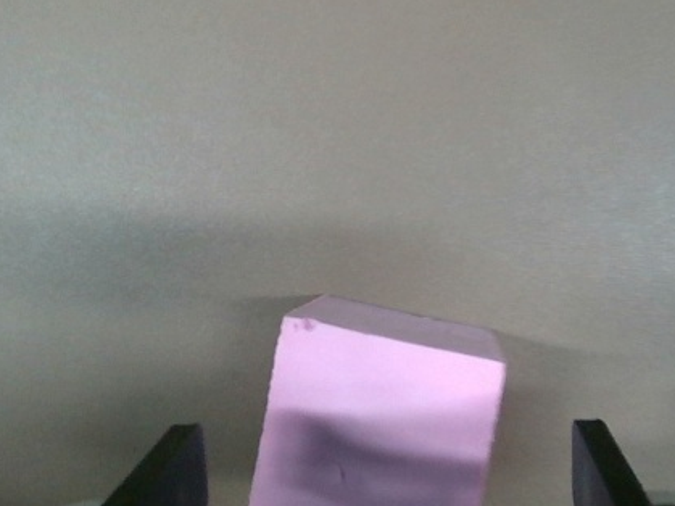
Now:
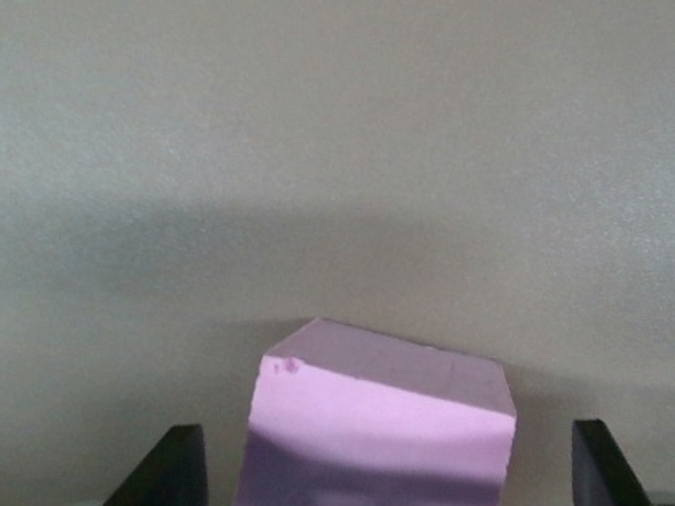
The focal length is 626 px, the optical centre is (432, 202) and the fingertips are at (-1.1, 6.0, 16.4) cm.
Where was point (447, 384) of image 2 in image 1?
[443, 341]
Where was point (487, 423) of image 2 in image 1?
[478, 369]
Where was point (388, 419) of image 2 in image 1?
[393, 369]
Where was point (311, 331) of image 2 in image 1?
[322, 302]
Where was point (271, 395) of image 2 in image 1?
[292, 350]
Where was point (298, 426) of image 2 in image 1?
[316, 377]
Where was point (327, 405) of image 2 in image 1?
[341, 358]
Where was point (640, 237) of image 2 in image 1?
[621, 222]
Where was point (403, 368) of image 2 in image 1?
[405, 329]
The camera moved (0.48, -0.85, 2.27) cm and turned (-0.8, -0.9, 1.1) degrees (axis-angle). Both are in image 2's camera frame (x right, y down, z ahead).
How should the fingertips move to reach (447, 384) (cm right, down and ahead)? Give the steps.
Same point in image 1: (443, 341)
Lens distortion: small
Without the rotation = (443, 341) rotated by (0.8, 0.9, -1.1) degrees = (455, 332)
Disparity in y = 332 - 384 = -52 px
Pixels from centre = 332 - 202 = 130 px
Depth = (focal length * move down - pixels from centre * move ahead) / disparity = (626 * (-0.85) - 130 * 2.27) / (-52) = (-532.1 - 295.1) / (-52) = -827.2 / (-52) = 15.9 cm
Right of the camera = (x - centre x) * depth / focal length = (447 - 432) * 15.9 / 626 = 0.4 cm
Down from the camera = (y - centre y) * depth / focal length = (384 - 202) * 15.9 / 626 = 4.6 cm
Offset = (right, down, depth) - fingertips = (0.4, 4.6, 15.9) - (-1.1, 6.0, 16.4) = (1.5, -1.4, -0.5) cm
Between the fingers? maybe
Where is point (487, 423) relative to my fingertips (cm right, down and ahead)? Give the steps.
Same point in image 1: (478, 369)
Lens distortion: small
Without the rotation = (478, 369) rotated by (0.8, 0.9, -1.1) degrees = (491, 359)
Disparity in y = 359 - 423 = -64 px
Pixels from centre = 359 - 202 = 157 px
Depth = (focal length * move down - pixels from centre * move ahead) / disparity = (626 * (-0.85) - 157 * 2.27) / (-64) = (-532.1 - 356.39) / (-64) = -888.49 / (-64) = 13.9 cm
Right of the camera = (x - centre x) * depth / focal length = (487 - 432) * 13.9 / 626 = 1.2 cm
Down from the camera = (y - centre y) * depth / focal length = (423 - 202) * 13.9 / 626 = 4.9 cm
Offset = (right, down, depth) - fingertips = (1.2, 4.9, 13.9) - (-1.1, 6.0, 16.4) = (2.3, -1.1, -2.5) cm
Between the fingers? maybe
